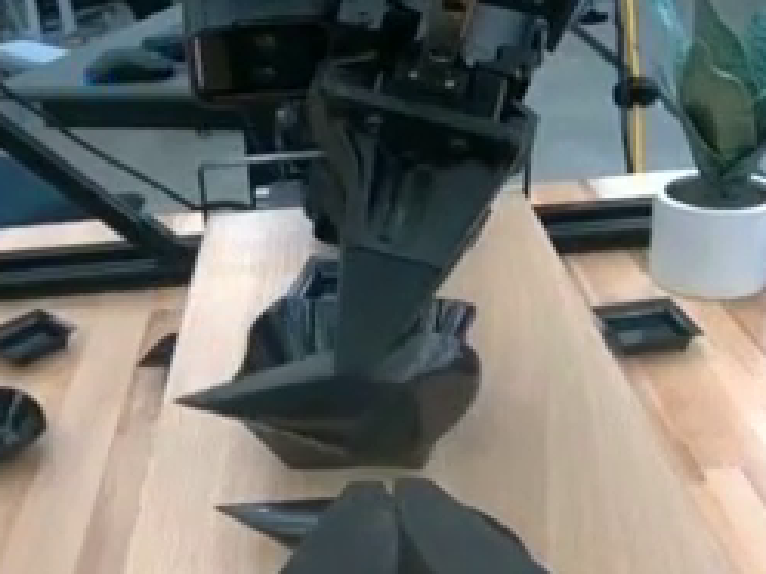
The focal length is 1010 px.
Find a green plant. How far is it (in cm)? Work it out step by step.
Position in the image: (742, 81)
Edge pixels: (738, 205), (759, 15)
Apparent span = √((759 - 738)² + (205 - 15)²) = 191 px
True span ≈ 14.0 cm
Depth = focal length · true span / apparent span = 1010 · 14.0 / 191 = 74.0 cm
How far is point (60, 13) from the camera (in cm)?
461.5
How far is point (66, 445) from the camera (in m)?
0.681
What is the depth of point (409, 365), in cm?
31.0
